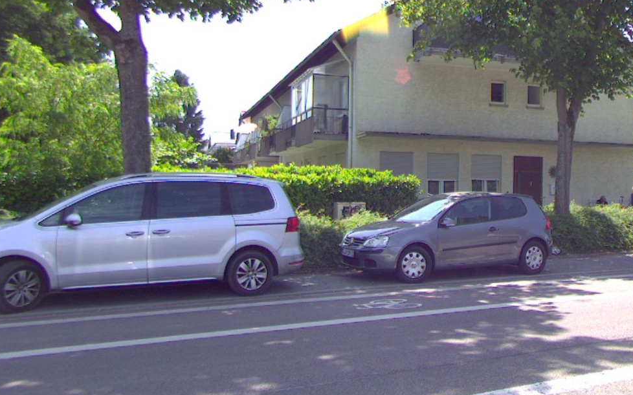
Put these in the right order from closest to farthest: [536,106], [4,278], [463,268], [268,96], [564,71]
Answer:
[4,278] → [463,268] → [564,71] → [536,106] → [268,96]

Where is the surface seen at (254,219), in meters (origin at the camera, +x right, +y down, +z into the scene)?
(-0.86, 0.30, 9.53)

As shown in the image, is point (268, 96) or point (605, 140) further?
point (268, 96)

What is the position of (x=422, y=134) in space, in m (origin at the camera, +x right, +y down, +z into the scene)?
(3.78, -2.14, 22.28)

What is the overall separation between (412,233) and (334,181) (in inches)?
275

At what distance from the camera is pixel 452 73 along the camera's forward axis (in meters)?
23.0

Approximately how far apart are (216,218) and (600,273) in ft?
21.7

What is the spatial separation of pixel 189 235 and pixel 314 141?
18.0 metres

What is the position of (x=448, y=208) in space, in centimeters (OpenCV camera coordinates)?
(264, 21, 1242)

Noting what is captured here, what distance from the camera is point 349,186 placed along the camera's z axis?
1724cm

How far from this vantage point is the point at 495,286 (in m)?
9.37

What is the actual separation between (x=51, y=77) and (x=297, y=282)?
8.65 m

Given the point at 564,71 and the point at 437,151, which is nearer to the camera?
the point at 564,71

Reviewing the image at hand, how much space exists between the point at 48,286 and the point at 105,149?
315 inches

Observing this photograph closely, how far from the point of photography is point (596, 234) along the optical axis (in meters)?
15.1

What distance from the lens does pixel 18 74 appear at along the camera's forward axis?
15.8 metres

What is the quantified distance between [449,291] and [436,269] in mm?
2461

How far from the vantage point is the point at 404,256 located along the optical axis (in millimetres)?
10435

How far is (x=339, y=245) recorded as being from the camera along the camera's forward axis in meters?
11.1

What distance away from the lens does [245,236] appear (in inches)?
373

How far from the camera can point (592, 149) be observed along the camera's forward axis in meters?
24.4

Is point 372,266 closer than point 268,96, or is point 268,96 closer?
point 372,266

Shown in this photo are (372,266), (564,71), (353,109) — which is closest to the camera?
(372,266)
